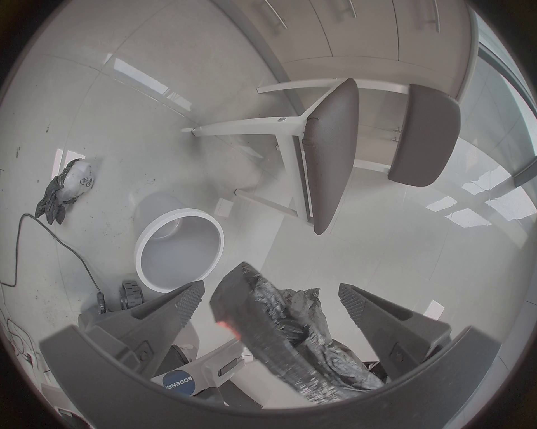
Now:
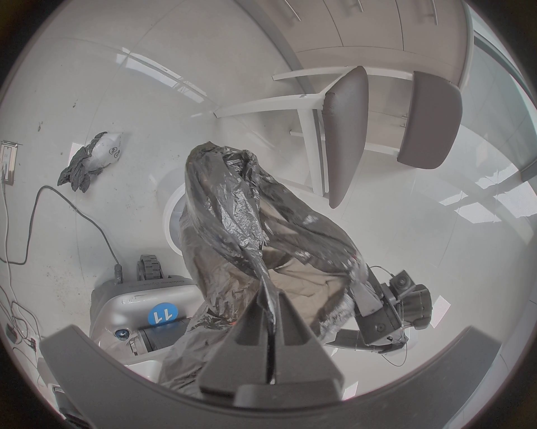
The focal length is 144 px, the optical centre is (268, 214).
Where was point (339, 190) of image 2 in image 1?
[325, 218]
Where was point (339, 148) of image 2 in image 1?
[323, 180]
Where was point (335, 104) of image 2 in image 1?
[318, 132]
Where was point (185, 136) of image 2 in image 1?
[161, 158]
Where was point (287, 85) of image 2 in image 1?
[274, 98]
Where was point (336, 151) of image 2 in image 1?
[319, 183]
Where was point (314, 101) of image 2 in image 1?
[294, 126]
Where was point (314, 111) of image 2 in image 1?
[294, 137]
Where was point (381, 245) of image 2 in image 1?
[370, 261]
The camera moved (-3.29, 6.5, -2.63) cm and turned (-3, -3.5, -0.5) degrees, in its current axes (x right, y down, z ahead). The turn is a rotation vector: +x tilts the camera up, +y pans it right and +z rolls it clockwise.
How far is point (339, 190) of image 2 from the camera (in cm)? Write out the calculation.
Match in image 1: (325, 218)
Lens distortion: too large to triangulate
Estimated depth ≈ 39.5 cm
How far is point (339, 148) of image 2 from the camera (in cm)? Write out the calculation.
Match in image 1: (323, 180)
Lens distortion: too large to triangulate
Estimated depth ≈ 27.1 cm
